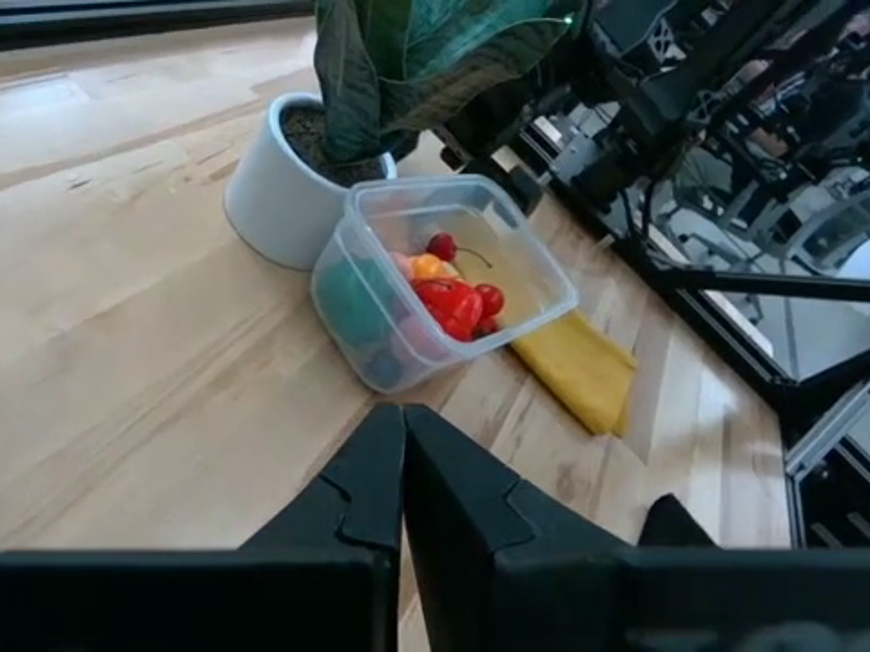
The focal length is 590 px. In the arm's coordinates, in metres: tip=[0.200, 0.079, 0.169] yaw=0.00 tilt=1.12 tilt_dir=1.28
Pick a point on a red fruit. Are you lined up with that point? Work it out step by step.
Red fruit: pixel (495, 299)
Where the gripper would land if lowered vertically: (137, 638)
Offset right in the image ~ 0.199 m
Offset up in the image ~ 0.248 m
Image right, in the arm's axes = (cos(yaw), sin(yaw)) = (cos(0.00), sin(0.00)) = (1.000, 0.000)
Image up, in the arm's axes = (-sin(yaw), cos(yaw)) = (0.000, 1.000)
Move = offset right * image right + offset up * image up = 0.199 * (1.000, 0.000) + 0.248 * (0.000, 1.000) = (0.199, 0.248) m
Goal = tip + move = (0.200, 0.079) + (0.199, 0.248) = (0.399, 0.327) m
Length of the move = sqrt(0.199**2 + 0.248**2) = 0.318 m
Lined up (within 0.02 m)? 0.318 >= 0.02, so no
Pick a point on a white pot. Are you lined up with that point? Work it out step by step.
White pot: pixel (283, 200)
Where the gripper would land if lowered vertically: (137, 638)
Offset right in the image ~ 0.019 m
Offset up in the image ~ 0.238 m
Image right, in the arm's axes = (cos(yaw), sin(yaw)) = (cos(0.00), sin(0.00)) = (1.000, 0.000)
Image up, in the arm's axes = (-sin(yaw), cos(yaw)) = (0.000, 1.000)
Move = offset right * image right + offset up * image up = 0.019 * (1.000, 0.000) + 0.238 * (0.000, 1.000) = (0.019, 0.238) m
Goal = tip + move = (0.200, 0.079) + (0.019, 0.238) = (0.219, 0.317) m
Length of the move = sqrt(0.019**2 + 0.238**2) = 0.239 m
Lined up (within 0.02 m)? 0.239 >= 0.02, so no
